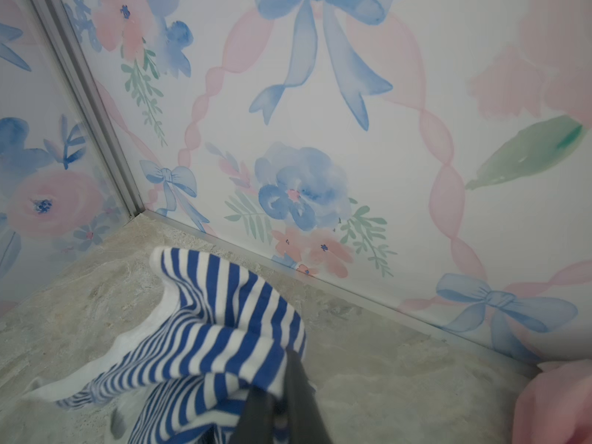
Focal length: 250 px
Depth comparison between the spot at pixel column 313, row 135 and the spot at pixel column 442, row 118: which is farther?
spot at pixel column 313, row 135

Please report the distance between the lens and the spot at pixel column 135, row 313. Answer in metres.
0.371

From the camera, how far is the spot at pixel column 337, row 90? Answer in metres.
0.279

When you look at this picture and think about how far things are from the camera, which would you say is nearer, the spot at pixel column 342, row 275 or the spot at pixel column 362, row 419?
spot at pixel column 362, row 419

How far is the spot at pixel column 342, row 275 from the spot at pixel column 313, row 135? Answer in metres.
0.231

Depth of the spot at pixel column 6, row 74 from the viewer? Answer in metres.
0.330

